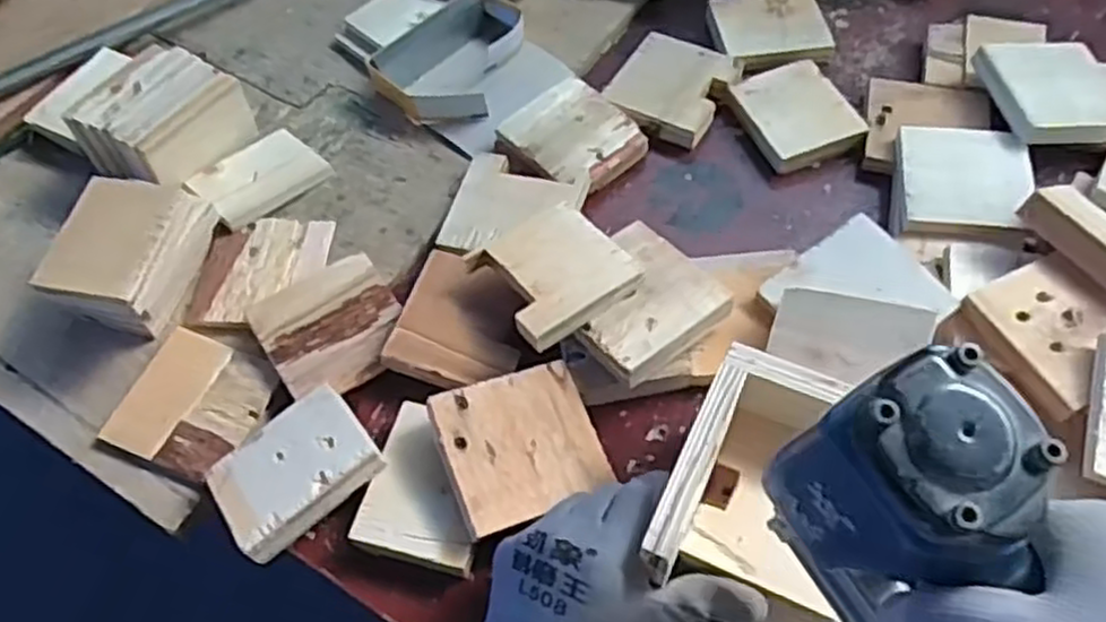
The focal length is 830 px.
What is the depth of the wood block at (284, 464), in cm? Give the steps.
Edge pixels: (226, 524), (359, 421)
Actual size: about 10.1 cm
Size in pixels = sqrt((359 - 226)^2 + (524 - 421)^2) = 168 px
Depth = focal length * actual size / size in pixels = 830 * 10.1 / 168 = 49.9 cm
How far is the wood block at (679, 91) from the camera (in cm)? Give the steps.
Edge pixels: (622, 65), (711, 122)
Actual size: about 8.6 cm
Size in pixels = sqrt((711 - 622)^2 + (122 - 65)^2) = 106 px
Depth = focal length * actual size / size in pixels = 830 * 8.6 / 106 = 67.3 cm
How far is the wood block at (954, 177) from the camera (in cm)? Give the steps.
Edge pixels: (891, 183), (1035, 183)
Actual size: about 10.3 cm
Size in pixels = 1035 - 891 = 144 px
Depth = focal length * actual size / size in pixels = 830 * 10.3 / 144 = 59.4 cm
